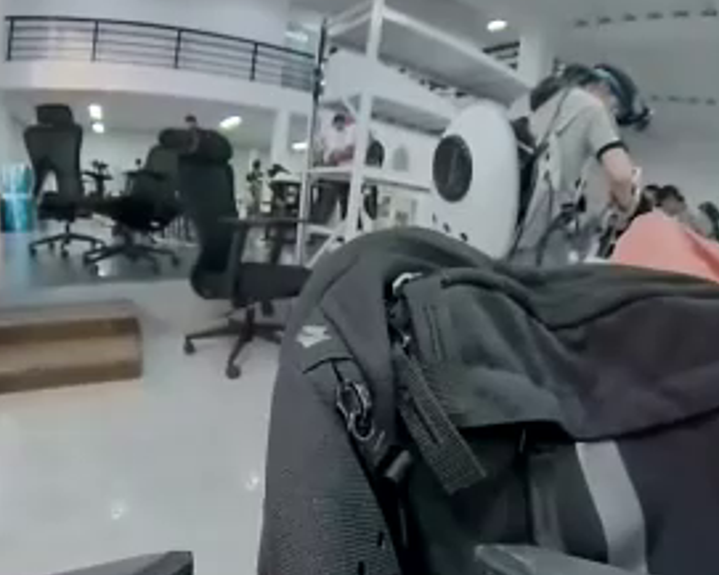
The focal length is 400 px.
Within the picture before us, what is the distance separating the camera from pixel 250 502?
108.3cm

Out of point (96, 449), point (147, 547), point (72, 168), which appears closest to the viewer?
point (147, 547)

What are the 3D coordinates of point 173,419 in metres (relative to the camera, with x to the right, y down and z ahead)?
(-0.728, 0.505, 1.412)

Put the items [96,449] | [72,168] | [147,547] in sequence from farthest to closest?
[72,168] > [96,449] > [147,547]

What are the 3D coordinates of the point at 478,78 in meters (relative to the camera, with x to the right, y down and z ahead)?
(0.821, -1.462, 2.663)

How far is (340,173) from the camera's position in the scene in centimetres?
230.2

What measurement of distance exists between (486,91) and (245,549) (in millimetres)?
3210

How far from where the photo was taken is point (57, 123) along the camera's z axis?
2.56m

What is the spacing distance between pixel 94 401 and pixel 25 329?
59.9 cm

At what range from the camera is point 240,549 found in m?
0.91

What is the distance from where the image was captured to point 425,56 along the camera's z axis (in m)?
2.44

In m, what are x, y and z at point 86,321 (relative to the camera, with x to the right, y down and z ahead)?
(-1.369, 0.134, 1.766)

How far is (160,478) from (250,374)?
772 mm

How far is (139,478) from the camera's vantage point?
3.558 ft

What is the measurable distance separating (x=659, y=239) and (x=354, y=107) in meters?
2.06

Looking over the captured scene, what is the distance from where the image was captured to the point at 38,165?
8.473 feet

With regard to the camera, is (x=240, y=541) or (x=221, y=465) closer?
(x=240, y=541)

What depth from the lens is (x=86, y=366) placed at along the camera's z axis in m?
1.54

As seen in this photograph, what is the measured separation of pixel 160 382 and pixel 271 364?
0.56 metres

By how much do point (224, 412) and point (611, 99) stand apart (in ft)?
6.11

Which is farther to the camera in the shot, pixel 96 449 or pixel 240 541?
pixel 96 449

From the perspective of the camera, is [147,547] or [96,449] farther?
[96,449]

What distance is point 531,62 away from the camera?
10.983ft
